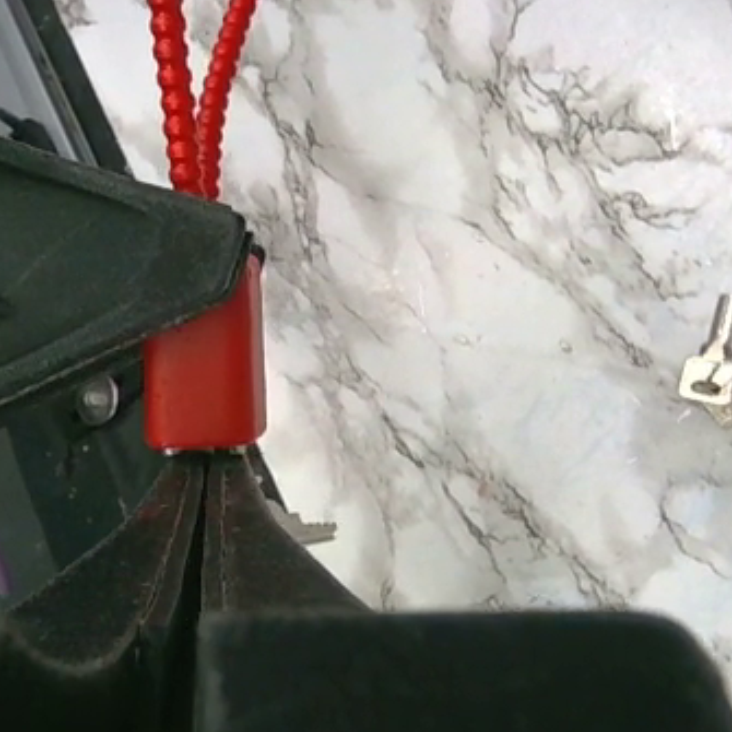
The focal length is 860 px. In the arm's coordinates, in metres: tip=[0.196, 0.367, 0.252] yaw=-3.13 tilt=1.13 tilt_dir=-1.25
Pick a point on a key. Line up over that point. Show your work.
Key: at (709, 372)
Where the gripper would land: (554, 482)
Error right in the image ~ 0.060 m
Error up in the image ~ 0.038 m
Image right, in the arm's axes = (cos(yaw), sin(yaw)) = (cos(-3.13), sin(-3.13)) = (-1.000, -0.012)
Image up, in the arm's axes = (-sin(yaw), cos(yaw)) = (0.012, -1.000)
Move = error right * image right + error up * image up = 0.060 * (-1.000, -0.012) + 0.038 * (0.012, -1.000) = (-0.060, -0.039) m
New position = tip + move = (0.196, 0.367) + (-0.060, -0.039) = (0.136, 0.328) m
Length of the move = sqrt((-0.060)**2 + (-0.039)**2) = 0.072 m
Already lined up (within 0.02 m)? 0.072 >= 0.02, so no
